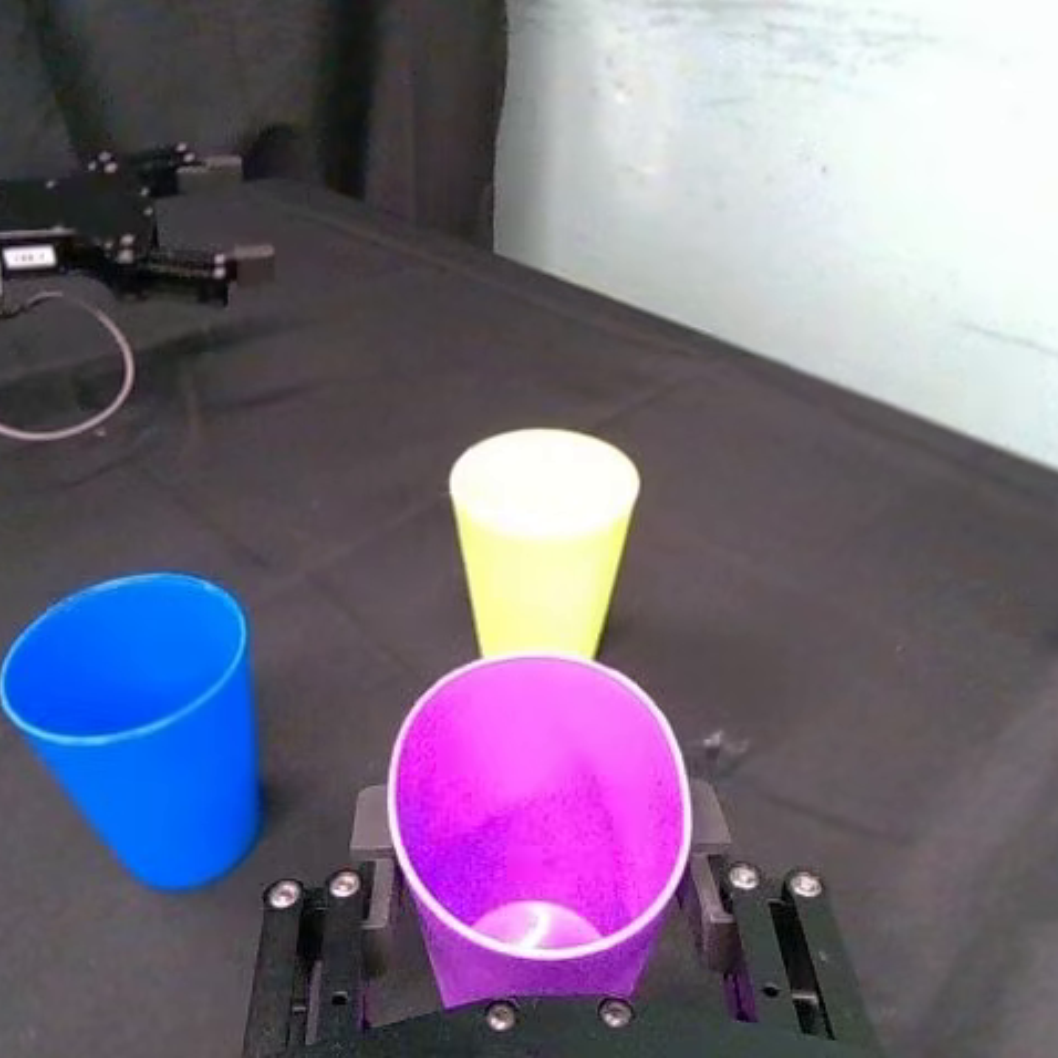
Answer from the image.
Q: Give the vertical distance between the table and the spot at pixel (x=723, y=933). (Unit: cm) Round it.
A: Its height is 11 centimetres.
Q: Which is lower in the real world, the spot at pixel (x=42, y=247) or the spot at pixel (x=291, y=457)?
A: The spot at pixel (x=291, y=457) is lower.
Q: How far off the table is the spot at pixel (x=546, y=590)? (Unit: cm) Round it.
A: Its height is 6 centimetres.
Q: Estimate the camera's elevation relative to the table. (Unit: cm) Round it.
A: The camera is at 25 centimetres.
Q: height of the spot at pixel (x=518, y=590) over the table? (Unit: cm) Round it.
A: It's 5 centimetres up.
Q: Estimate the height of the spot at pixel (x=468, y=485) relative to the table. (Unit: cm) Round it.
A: Its height is 8 centimetres.
